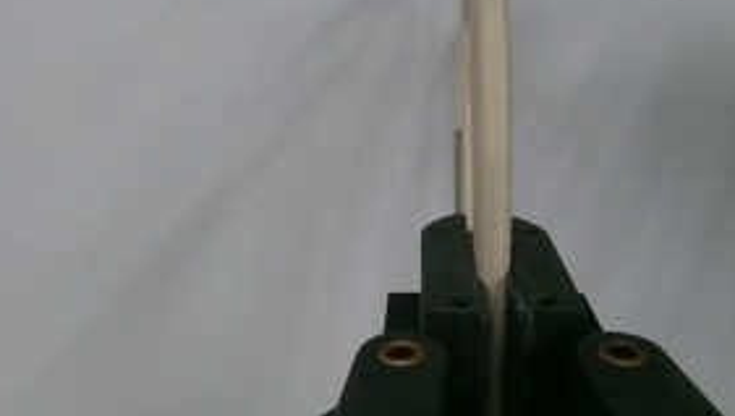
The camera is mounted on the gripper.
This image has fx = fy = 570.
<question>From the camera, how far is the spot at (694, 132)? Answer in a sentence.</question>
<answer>The range from the camera to the spot at (694, 132) is 0.276 m.</answer>
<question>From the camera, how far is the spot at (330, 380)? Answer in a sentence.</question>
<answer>The range from the camera to the spot at (330, 380) is 0.206 m.</answer>
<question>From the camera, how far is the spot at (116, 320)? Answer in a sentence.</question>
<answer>The range from the camera to the spot at (116, 320) is 0.222 m.</answer>
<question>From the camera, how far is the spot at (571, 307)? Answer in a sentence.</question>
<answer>The range from the camera to the spot at (571, 307) is 0.071 m.</answer>
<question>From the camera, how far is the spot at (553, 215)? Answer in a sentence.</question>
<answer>The range from the camera to the spot at (553, 215) is 0.247 m.</answer>
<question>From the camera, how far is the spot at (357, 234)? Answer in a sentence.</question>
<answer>The range from the camera to the spot at (357, 234) is 0.244 m.</answer>
